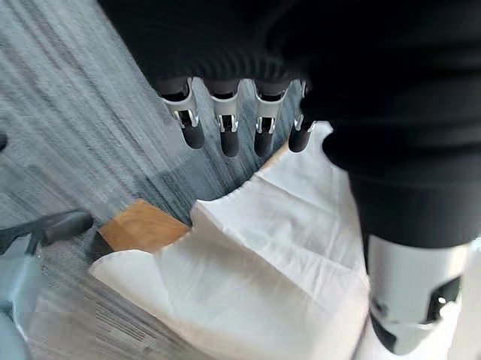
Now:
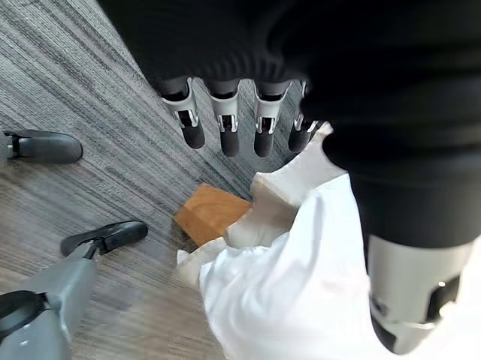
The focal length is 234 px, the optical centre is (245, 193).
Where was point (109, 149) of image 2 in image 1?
[38, 147]
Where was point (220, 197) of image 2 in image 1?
[156, 216]
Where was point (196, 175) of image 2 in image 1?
[133, 189]
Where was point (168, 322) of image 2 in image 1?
[67, 348]
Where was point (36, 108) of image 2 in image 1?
out of view
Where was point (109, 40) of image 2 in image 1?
[67, 40]
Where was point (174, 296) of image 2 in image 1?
[80, 318]
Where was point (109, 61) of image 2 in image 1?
[62, 60]
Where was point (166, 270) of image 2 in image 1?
[76, 287]
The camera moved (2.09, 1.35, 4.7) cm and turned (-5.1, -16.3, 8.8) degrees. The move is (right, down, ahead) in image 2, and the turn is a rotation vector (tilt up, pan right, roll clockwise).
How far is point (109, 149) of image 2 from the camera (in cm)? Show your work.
In image 1: (38, 147)
Lens distortion: small
With the camera's turn undone = (38, 147) rotated by (5.1, 16.3, -8.8) degrees = (128, 158)
Parallax in x = 128 − 109 = 19 px
Pixels from centre = 128 − 245 = -117 px
Depth = (focal length × move right − pixels from centre × move ahead) ÷ parallax = (234 × 2.09 − (-117) × 4.7) ÷ 19 = (489.06 − (-549.9)) ÷ 19 = 1038.96 ÷ 19 = 54.7 cm
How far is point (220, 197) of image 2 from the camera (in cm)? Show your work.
In image 1: (156, 216)
Lens distortion: small
With the camera's turn undone = (156, 216) rotated by (5.1, 16.3, -8.8) degrees = (229, 202)
Parallax in x = 229 − 220 = 9 px, too small to triangulate
Estimated depth ≈ 57.1 cm
